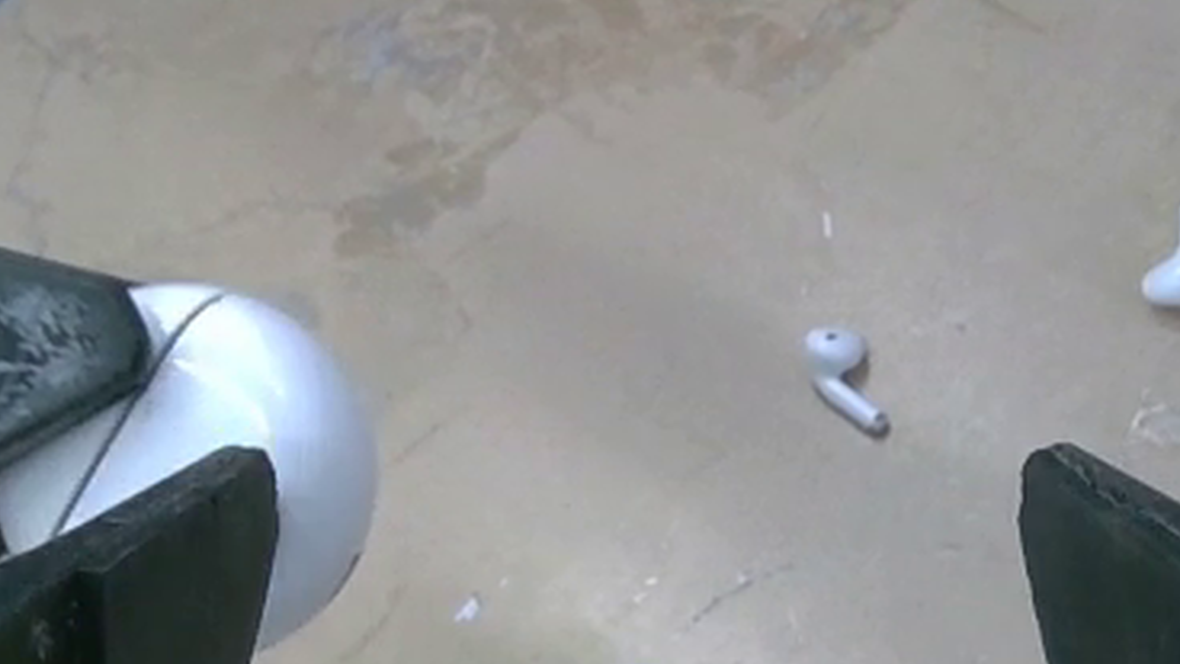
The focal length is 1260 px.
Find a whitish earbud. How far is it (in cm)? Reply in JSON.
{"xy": [838, 354], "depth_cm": 34.1}
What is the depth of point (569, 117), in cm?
42.8
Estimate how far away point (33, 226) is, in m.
0.497
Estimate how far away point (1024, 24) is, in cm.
38.4
